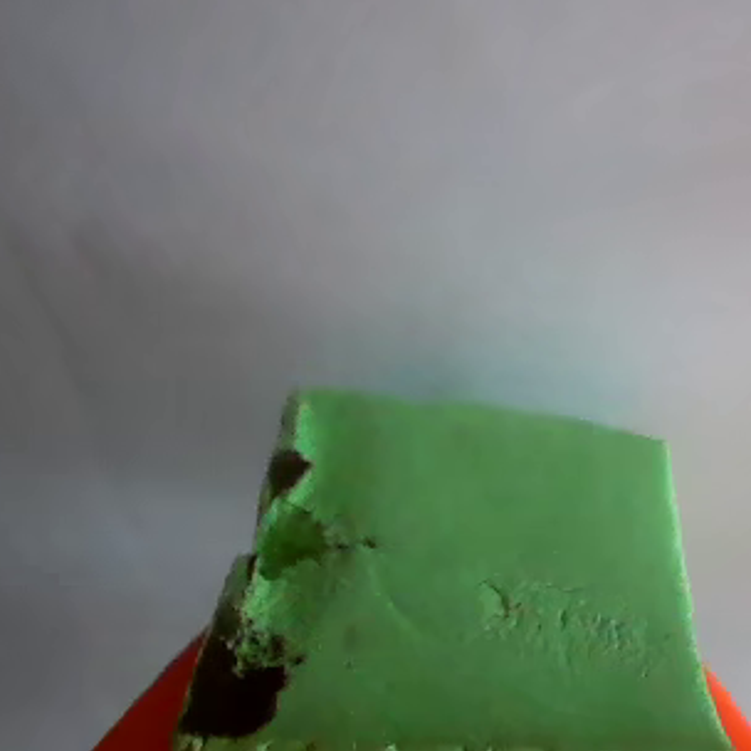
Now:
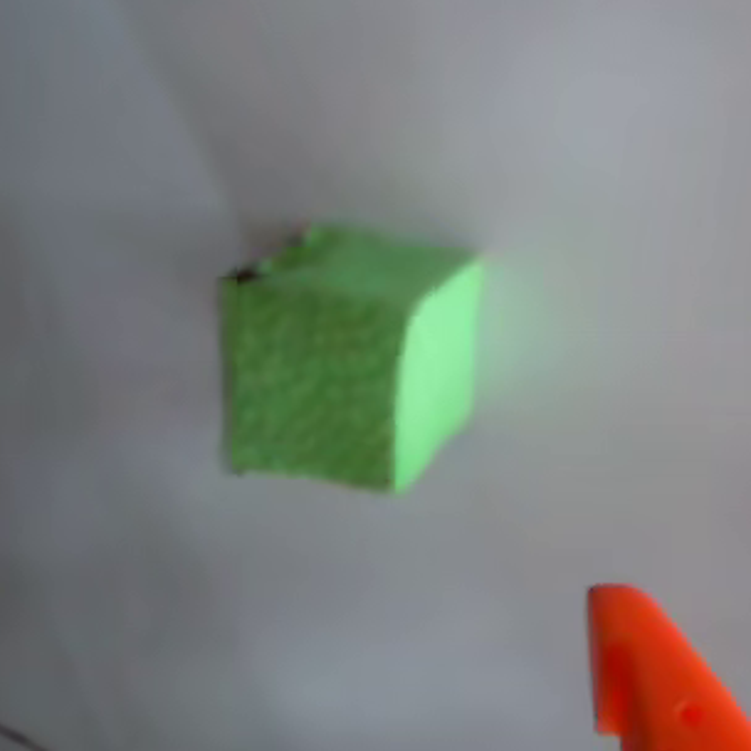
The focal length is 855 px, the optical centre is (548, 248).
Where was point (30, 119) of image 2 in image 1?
out of view
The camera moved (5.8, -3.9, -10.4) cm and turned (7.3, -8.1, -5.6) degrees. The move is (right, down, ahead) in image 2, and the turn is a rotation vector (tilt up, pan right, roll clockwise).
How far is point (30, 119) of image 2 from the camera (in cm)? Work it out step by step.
Same point in image 1: out of view, so can't triangulate
Depth ~ 15.6 cm
